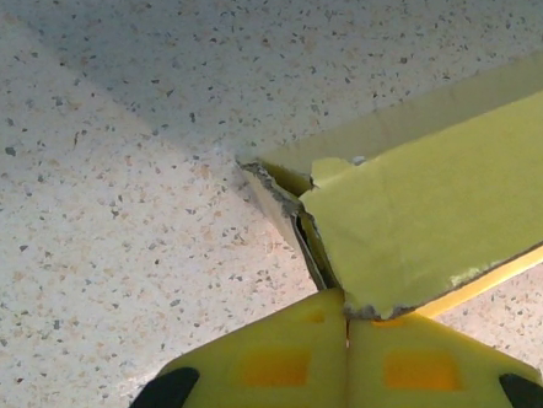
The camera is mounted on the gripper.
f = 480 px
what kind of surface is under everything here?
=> a pale speckled surface
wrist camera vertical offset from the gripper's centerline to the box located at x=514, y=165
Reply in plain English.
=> 1.0 inches up in the wrist view.
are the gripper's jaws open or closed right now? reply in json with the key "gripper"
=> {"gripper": "closed"}
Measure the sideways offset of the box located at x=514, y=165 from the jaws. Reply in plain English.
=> Maybe 1.3 inches to the right.
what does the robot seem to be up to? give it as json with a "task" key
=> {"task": "handling or opening a torn yellow cardboard box"}
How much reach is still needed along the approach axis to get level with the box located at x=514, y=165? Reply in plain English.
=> 0.6 inches forward.
